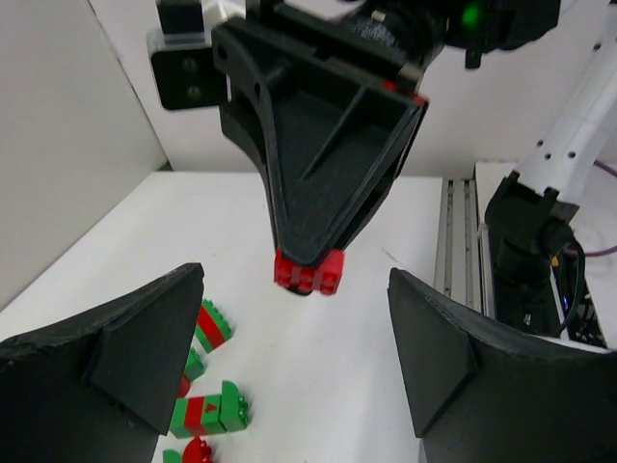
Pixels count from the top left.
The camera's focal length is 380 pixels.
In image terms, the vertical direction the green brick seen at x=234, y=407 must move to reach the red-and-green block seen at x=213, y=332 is up.
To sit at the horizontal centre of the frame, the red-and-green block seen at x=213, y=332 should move right.
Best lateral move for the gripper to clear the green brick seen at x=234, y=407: right.
